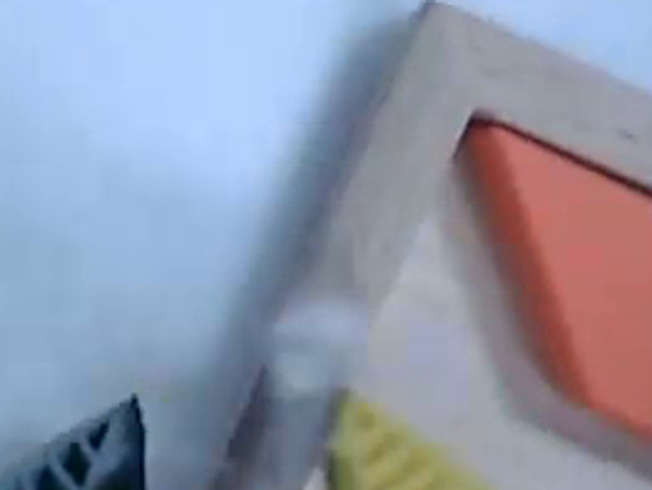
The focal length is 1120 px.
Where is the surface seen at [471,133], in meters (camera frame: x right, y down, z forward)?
(0.018, -0.014, 0.139)

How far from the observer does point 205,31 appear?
0.13 m

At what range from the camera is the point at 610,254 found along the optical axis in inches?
5.42

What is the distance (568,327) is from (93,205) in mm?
58

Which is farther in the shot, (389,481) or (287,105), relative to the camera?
(287,105)

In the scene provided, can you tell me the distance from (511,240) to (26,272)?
5.8cm

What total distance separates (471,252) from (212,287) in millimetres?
32

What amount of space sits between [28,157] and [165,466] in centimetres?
4.1

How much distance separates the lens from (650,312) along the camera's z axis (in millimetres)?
138

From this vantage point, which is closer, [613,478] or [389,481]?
[389,481]

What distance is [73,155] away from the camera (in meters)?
0.13

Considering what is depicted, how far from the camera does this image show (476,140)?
0.454 feet

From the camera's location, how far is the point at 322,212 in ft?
0.45

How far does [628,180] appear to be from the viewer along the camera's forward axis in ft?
0.46

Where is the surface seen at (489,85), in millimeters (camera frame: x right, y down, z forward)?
(19, -19, 137)

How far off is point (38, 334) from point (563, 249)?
6.3 centimetres

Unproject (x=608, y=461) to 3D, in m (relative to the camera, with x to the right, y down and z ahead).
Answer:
(0.034, 0.026, 0.142)

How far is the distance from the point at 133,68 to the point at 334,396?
0.05 metres

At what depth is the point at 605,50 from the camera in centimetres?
14.1

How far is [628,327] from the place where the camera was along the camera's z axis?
137 mm
